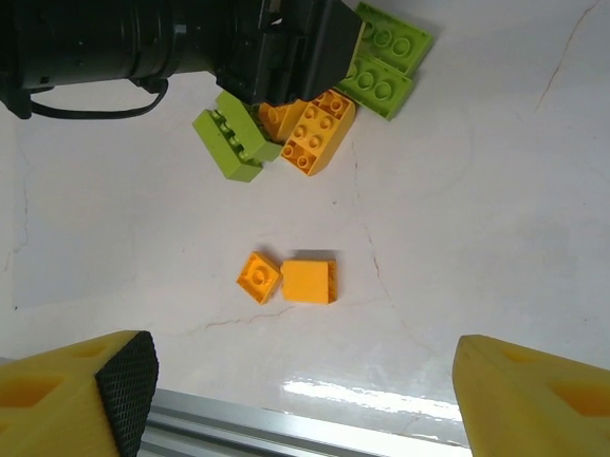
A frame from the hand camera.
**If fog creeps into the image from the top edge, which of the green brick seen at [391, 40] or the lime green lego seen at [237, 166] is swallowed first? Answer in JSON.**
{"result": "the green brick"}

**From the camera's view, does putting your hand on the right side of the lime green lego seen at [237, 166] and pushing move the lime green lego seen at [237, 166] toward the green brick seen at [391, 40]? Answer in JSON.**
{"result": "no"}

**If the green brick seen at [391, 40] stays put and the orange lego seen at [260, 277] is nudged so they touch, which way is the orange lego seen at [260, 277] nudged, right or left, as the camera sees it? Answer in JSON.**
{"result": "right"}

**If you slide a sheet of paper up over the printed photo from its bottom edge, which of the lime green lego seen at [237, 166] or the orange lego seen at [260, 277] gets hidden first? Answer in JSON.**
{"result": "the orange lego"}

